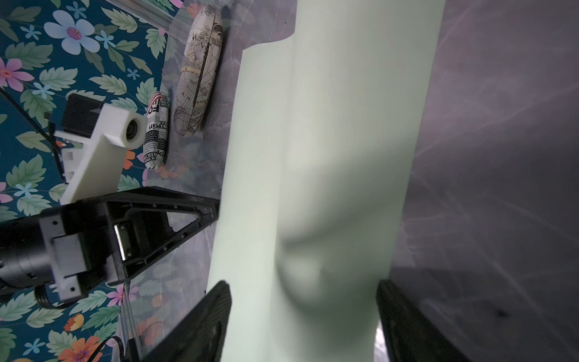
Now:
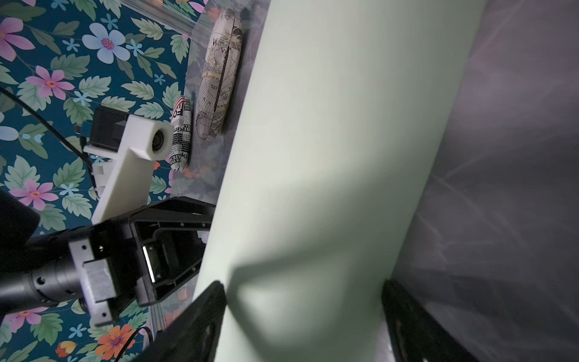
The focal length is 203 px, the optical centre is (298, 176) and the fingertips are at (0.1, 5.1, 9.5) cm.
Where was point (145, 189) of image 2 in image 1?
[116, 182]
